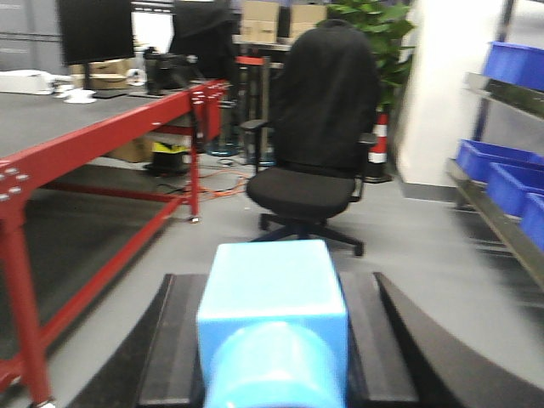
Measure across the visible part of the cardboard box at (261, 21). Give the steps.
Physical span ~ 27.3 cm
Edges: (242, 20), (277, 23)
Span in pixels = sqrt((277 - 242)**2 + (23 - 20)**2) = 35 px
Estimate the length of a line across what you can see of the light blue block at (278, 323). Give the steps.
Physical span ~ 3.0 cm
Edges: (197, 323), (347, 323)
Span in pixels = 347 - 197 = 150 px
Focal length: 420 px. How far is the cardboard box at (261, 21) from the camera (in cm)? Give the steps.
Distance from the camera = focal length * physical span / span in pixels = 420 * 27.3 / 35 = 327.6 cm
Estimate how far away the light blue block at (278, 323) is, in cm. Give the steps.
Distance from the camera = focal length * physical span / span in pixels = 420 * 3.0 / 150 = 8.4 cm
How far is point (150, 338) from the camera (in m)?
0.09
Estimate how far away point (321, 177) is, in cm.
213.8
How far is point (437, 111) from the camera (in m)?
2.74
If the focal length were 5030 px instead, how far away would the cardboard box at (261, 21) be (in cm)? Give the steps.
Distance from the camera = focal length * physical span / span in pixels = 5030 * 27.3 / 35 = 3923.4 cm
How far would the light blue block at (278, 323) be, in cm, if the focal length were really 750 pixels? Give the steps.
Distance from the camera = focal length * physical span / span in pixels = 750 * 3.0 / 150 = 15.0 cm
